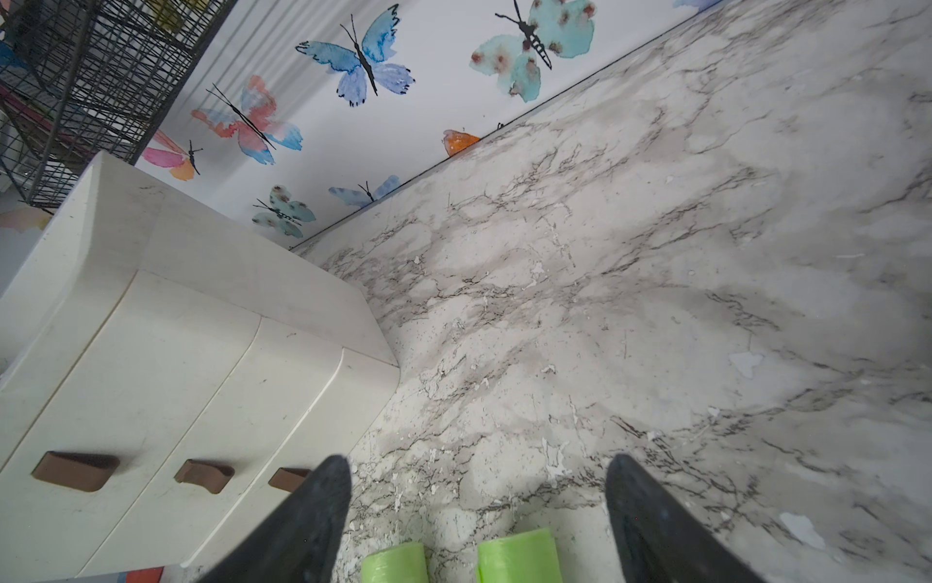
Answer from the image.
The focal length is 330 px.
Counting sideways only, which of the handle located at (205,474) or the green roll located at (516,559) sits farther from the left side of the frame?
the green roll
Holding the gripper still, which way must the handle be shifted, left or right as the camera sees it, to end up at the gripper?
right
